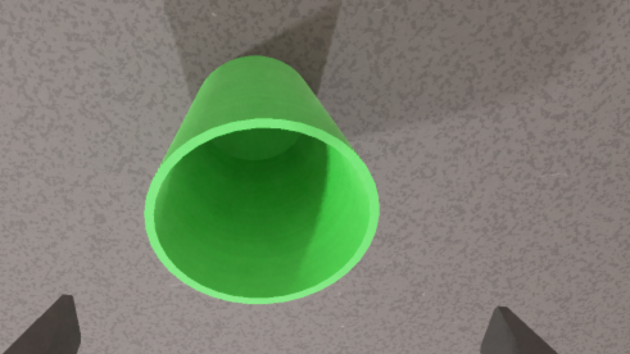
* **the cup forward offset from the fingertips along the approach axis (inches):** 4.1
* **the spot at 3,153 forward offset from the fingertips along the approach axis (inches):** 4.9
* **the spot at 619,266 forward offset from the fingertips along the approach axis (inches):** 5.5
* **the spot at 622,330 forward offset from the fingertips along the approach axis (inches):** 5.6
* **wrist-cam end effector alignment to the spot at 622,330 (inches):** right: 9.0, down: 6.3
